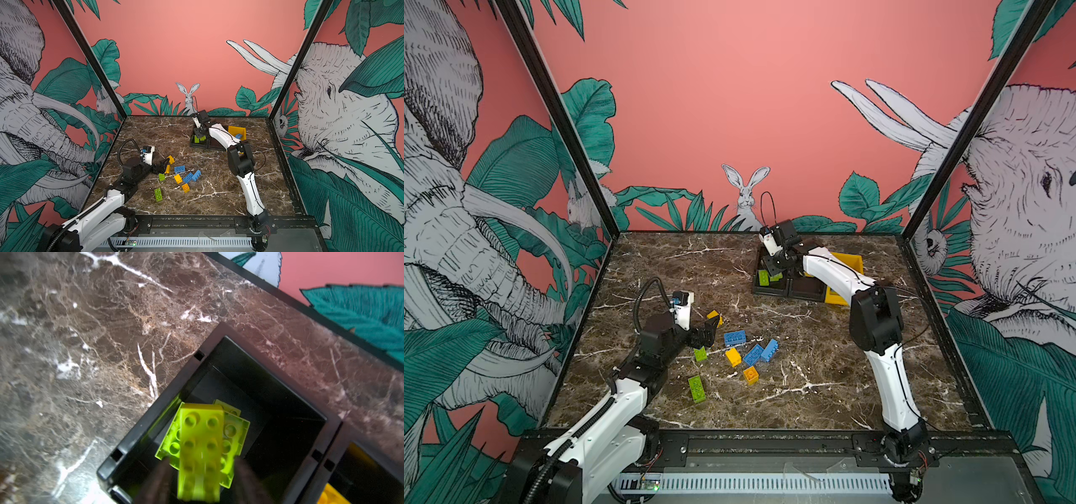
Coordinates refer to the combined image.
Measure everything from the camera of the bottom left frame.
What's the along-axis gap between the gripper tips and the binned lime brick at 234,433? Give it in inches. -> 1.7 inches or so.
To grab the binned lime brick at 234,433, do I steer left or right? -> Should be right.
